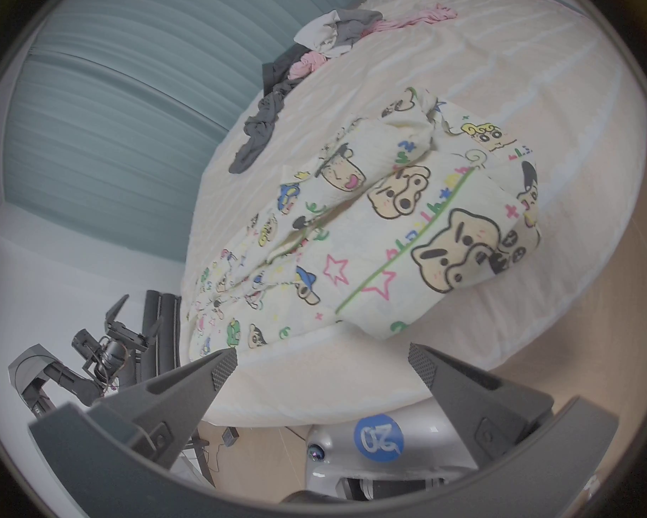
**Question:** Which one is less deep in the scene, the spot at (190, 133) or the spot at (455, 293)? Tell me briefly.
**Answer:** The spot at (455, 293) sits closer.

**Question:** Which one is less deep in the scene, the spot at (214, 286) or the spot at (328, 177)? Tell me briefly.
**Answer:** The spot at (328, 177) sits closer.

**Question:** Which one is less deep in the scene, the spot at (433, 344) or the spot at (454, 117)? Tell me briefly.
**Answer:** The spot at (433, 344) sits closer.

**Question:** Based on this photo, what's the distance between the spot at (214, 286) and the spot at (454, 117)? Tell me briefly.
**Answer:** It comes to 43.0 centimeters.

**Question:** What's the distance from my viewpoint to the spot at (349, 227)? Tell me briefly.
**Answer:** 13.8 centimeters or so.

